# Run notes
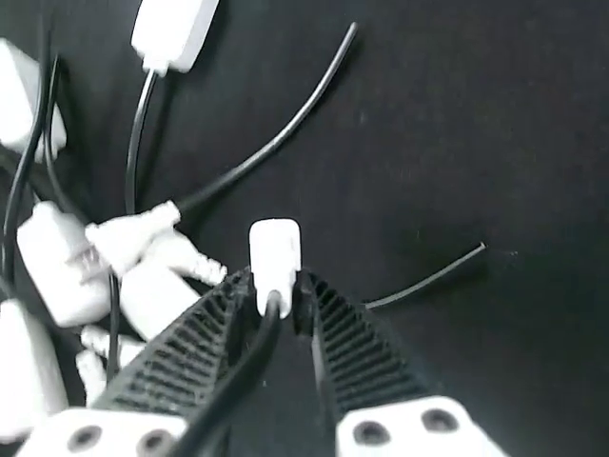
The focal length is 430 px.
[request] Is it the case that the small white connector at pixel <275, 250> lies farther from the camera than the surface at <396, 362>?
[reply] Yes
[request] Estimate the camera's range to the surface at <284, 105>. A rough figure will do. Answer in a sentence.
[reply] It's 22 centimetres away.
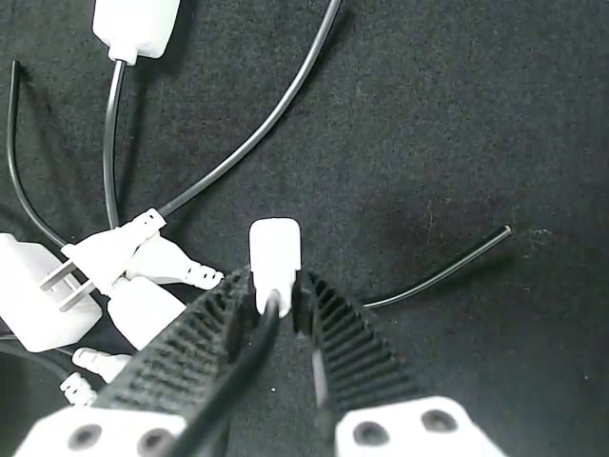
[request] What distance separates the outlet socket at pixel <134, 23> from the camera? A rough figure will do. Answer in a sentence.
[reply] It's about 19 centimetres away.
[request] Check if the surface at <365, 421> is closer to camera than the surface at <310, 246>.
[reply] Yes
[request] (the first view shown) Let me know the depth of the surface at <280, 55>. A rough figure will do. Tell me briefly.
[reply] Approximately 23 centimetres.
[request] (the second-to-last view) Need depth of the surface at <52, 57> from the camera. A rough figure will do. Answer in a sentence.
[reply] That's 24 centimetres.
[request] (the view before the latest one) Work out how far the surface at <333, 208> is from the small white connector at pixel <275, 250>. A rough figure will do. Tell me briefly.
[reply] Somewhere around 9 centimetres.
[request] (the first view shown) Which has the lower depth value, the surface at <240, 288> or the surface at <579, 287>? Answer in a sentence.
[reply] The surface at <240, 288> is closest.
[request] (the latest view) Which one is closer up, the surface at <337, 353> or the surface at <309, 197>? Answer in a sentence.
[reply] It looks like the surface at <337, 353> is nearer.
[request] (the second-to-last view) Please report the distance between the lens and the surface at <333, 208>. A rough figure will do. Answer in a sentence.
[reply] The camera is 21 centimetres from the surface at <333, 208>.
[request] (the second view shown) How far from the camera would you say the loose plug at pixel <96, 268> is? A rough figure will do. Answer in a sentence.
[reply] It's roughly 17 centimetres from the lens.
